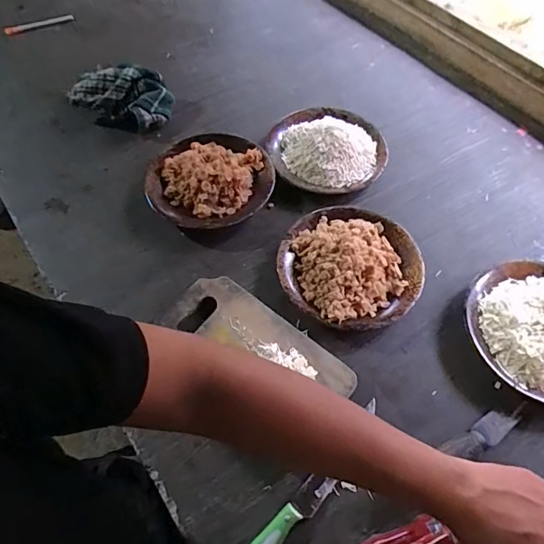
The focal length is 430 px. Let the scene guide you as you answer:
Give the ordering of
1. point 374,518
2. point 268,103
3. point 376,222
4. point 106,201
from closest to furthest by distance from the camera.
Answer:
point 374,518
point 376,222
point 106,201
point 268,103

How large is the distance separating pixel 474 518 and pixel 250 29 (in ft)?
2.999

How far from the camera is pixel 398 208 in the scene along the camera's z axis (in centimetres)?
63.7

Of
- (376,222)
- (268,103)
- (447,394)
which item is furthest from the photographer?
(268,103)

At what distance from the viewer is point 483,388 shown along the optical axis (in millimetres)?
508

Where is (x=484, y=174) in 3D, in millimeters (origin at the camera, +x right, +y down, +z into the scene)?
(334, -154, 681)

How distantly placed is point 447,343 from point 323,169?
0.300 m

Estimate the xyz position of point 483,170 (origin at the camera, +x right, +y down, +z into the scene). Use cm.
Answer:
(33.3, -16.0, 68.4)

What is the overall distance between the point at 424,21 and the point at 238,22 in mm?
369

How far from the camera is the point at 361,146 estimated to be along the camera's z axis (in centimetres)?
66.6

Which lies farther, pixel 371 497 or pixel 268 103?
pixel 268 103

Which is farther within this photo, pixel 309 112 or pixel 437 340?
pixel 309 112

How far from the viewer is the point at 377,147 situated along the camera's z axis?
680 mm

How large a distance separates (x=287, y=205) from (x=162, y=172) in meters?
0.196

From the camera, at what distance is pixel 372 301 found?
54.1cm

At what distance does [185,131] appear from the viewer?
28.72 inches

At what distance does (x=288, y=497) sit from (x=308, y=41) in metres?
0.819

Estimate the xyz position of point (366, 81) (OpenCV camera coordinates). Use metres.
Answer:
(0.174, -0.349, 0.796)

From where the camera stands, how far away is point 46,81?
1038 mm

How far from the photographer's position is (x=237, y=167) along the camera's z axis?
0.644m

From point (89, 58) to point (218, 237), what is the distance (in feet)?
2.243

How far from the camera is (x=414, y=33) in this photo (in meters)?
0.839

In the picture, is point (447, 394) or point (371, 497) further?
point (447, 394)
